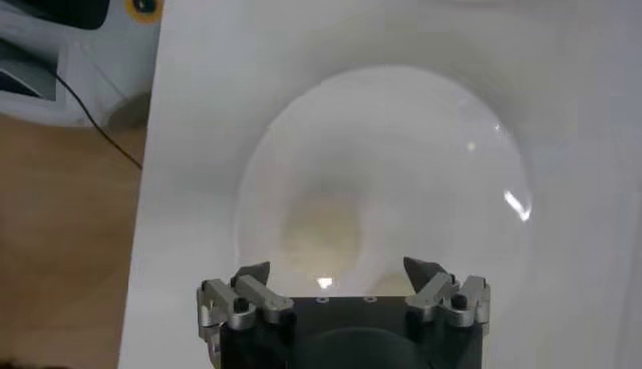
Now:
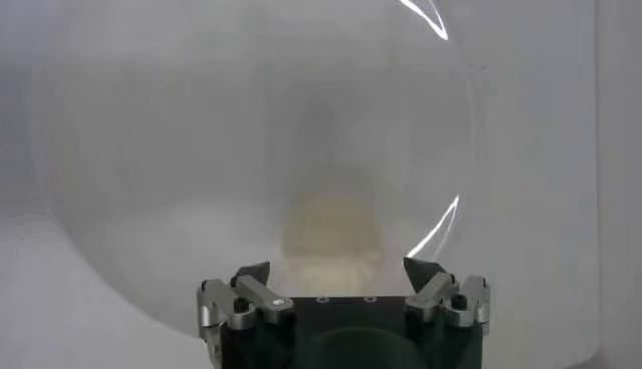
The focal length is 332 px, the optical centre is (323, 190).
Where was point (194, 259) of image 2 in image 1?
hidden
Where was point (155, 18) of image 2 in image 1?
[324, 133]
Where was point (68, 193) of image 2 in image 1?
[243, 239]
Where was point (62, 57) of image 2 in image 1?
[264, 152]
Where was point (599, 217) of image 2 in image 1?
[623, 338]
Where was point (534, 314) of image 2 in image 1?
out of view
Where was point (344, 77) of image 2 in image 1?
[439, 191]
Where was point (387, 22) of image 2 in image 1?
[480, 159]
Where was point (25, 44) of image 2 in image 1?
[240, 136]
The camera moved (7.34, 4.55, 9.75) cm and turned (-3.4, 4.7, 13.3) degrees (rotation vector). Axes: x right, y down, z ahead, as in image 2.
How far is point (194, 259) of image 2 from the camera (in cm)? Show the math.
Same point in image 1: hidden, so can't triangulate
Depth ≈ 24.0 cm
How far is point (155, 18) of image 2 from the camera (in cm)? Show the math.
Same point in image 1: (324, 133)
Lens distortion: small
With the camera's turn undone = (324, 133) rotated by (3.4, -4.7, -13.3) degrees = (281, 117)
Parallax in x = 281 − 155 = 126 px
Pixels from centre = 281 − 323 = -42 px
Depth = (focal length × move right − pixels from centre × move ahead) / parallax = (332 × 7.34 − (-42) × 9.75) / 126 = (2436.88 − (-409.5)) / 126 = 2846.38 / 126 = 22.6 cm
